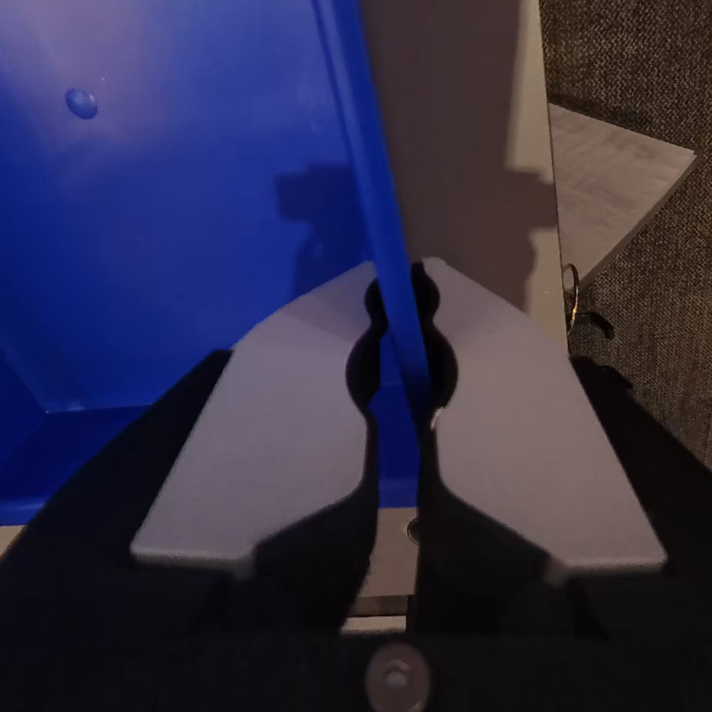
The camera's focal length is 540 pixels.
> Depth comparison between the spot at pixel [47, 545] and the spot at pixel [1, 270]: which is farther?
The spot at pixel [1, 270]
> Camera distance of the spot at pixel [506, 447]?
3.1 inches
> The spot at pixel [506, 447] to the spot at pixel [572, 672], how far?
1.2 inches
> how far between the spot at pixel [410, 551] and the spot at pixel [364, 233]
8.1 inches
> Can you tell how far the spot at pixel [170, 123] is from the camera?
6.6 inches
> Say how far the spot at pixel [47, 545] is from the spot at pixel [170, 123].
5.5 inches
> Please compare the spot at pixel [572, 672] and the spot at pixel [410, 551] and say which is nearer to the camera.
The spot at pixel [572, 672]
